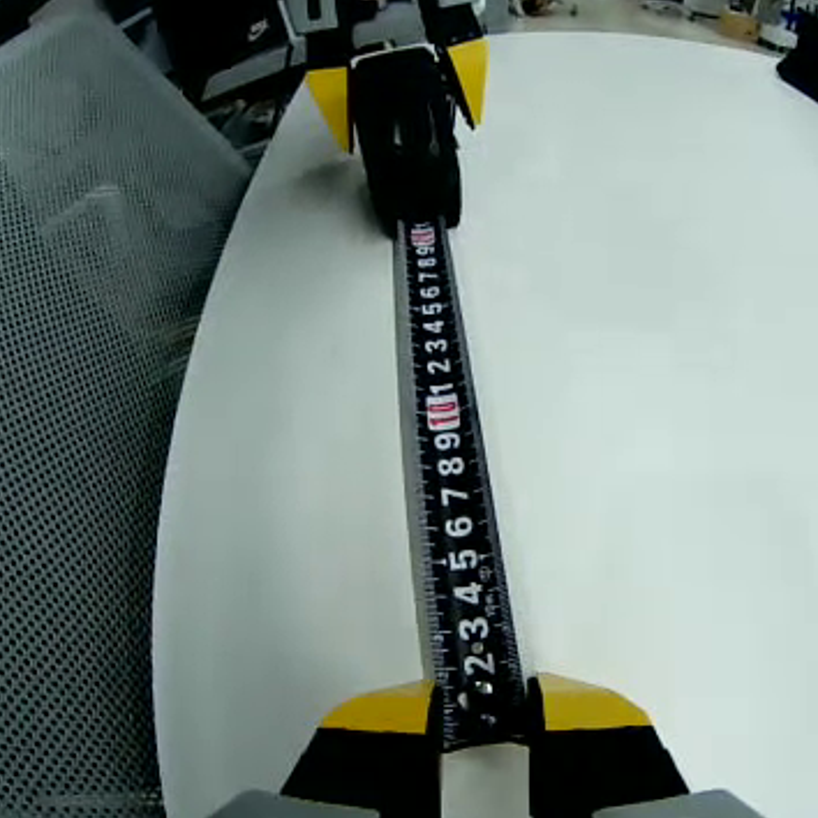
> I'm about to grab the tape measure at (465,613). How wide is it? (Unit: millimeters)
roughly 26 mm
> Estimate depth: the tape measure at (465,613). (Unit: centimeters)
roughly 13.2 cm
